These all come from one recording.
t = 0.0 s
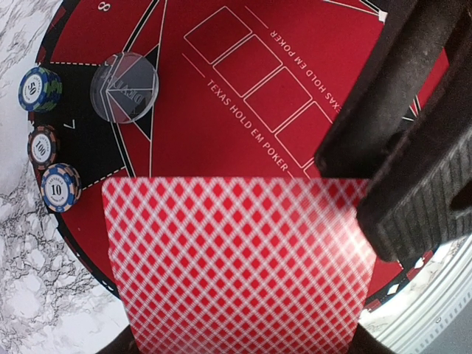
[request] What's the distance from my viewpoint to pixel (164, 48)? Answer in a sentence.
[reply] The camera is 17.9 cm from pixel (164, 48).
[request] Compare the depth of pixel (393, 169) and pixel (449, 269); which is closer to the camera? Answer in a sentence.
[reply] It's pixel (393, 169).
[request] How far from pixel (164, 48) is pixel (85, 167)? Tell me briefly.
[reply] Around 12.4 cm.
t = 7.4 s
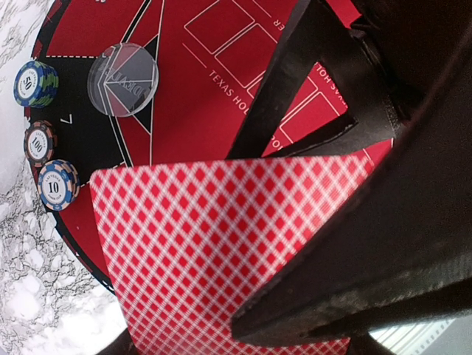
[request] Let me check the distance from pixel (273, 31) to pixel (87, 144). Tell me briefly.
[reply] About 17.8 cm.
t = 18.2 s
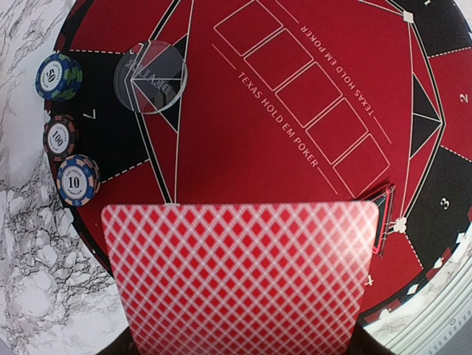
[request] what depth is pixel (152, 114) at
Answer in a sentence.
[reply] I'd estimate 18.5 cm.
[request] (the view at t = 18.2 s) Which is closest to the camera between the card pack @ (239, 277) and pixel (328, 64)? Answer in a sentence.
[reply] It's the card pack @ (239, 277).
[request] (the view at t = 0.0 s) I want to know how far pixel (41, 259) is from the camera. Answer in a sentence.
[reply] I'd say 20.6 cm.
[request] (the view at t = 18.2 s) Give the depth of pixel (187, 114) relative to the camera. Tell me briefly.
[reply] Around 18.5 cm.
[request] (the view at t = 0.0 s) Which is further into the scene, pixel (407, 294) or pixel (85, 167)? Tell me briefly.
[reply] Farther: pixel (407, 294)
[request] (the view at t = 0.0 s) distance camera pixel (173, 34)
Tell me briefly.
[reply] Looks like 17.8 cm.
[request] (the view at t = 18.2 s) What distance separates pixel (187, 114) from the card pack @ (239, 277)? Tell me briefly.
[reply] roughly 15.7 cm
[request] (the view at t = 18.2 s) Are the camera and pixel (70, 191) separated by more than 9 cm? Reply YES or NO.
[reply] YES
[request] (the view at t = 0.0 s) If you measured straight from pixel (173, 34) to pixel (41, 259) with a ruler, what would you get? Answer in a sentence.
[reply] I get 26.7 cm.
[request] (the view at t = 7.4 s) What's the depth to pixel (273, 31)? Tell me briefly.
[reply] 17.2 cm.
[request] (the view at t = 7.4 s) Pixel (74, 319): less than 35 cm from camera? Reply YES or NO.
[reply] YES
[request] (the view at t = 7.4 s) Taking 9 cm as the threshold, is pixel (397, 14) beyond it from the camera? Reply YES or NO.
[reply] NO
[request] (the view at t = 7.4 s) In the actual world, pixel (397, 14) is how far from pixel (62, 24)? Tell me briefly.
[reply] Roughly 26.0 cm.
